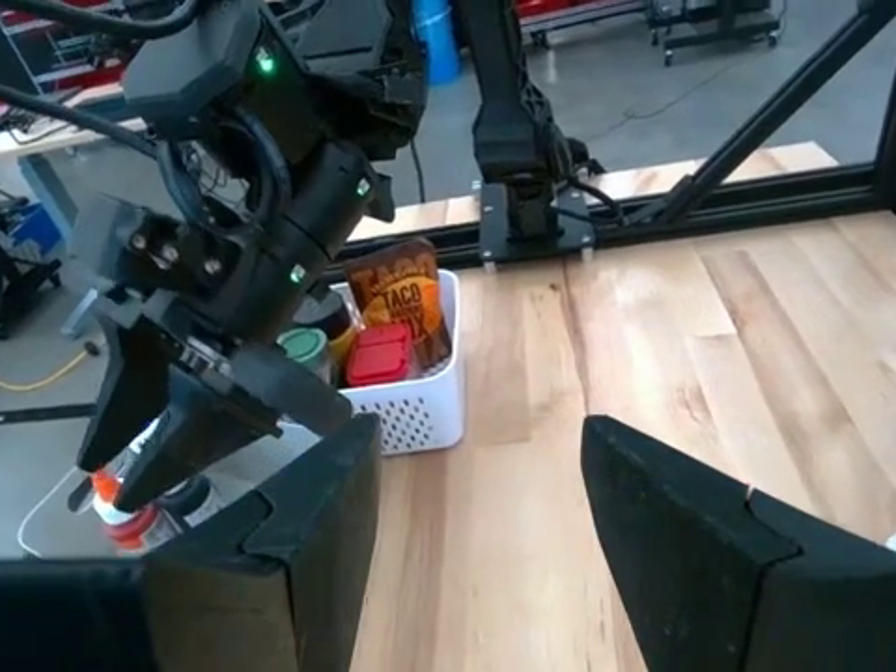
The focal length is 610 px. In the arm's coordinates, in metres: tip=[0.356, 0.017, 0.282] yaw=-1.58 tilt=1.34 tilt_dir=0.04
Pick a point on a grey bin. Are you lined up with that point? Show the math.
Grey bin: at (55, 532)
Where the gripper would land, going straight down: below the picture
Error right in the picture ≈ -0.325 m
Error up in the picture ≈ 0.193 m
Picture right, in the arm's axes = (cos(yaw), sin(yaw)) = (cos(-1.58), sin(-1.58)) = (-0.009, -1.000)
Picture up, in the arm's axes = (-sin(yaw), cos(yaw)) = (1.000, -0.009)
Move = error right × picture right + error up × picture up = -0.325 × (-0.009, -1.000) + 0.193 × (1.000, -0.009) = (0.196, 0.323) m
Target = tip + move = (0.356, 0.017) + (0.196, 0.323) = (0.552, 0.340) m
Distance to move = √(0.196² + 0.323²) = 0.378 m
Lined up (within 0.02 m)? 0.378 ≥ 0.02, so no
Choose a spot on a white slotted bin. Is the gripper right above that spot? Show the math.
White slotted bin: at (417, 420)
Where the gripper would land, going straight down: below the picture
Error right in the picture ≈ -0.070 m
Error up in the picture ≈ 0.272 m
Picture right, in the arm's axes = (cos(yaw), sin(yaw)) = (cos(-1.58), sin(-1.58)) = (-0.009, -1.000)
Picture up, in the arm's axes = (-sin(yaw), cos(yaw)) = (1.000, -0.009)
Move = error right × picture right + error up × picture up = -0.070 × (-0.009, -1.000) + 0.272 × (1.000, -0.009) = (0.273, 0.068) m
Target = tip + move = (0.356, 0.017) + (0.273, 0.068) = (0.629, 0.085) m
Distance to move = √(0.273² + 0.068²) = 0.281 m
Lined up (within 0.02 m)? 0.281 ≥ 0.02, so no
